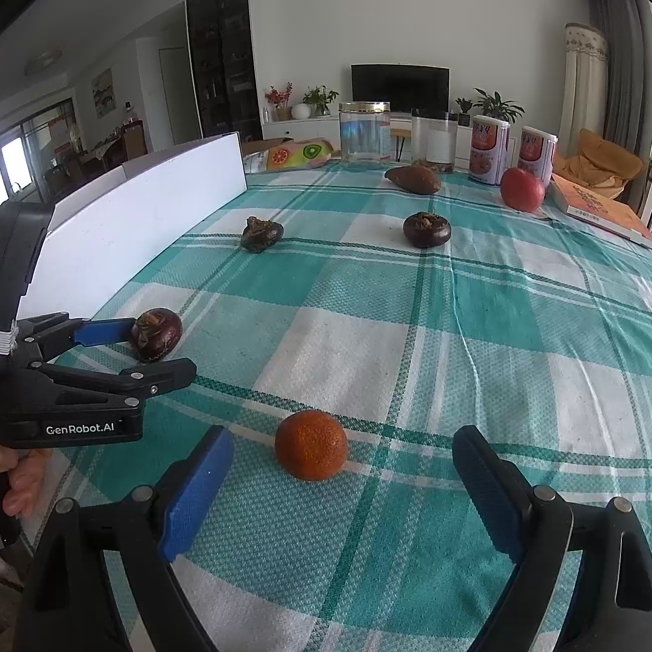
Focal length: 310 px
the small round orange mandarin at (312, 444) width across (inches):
1.3
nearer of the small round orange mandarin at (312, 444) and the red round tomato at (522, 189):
small round orange mandarin
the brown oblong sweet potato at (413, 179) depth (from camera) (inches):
14.3
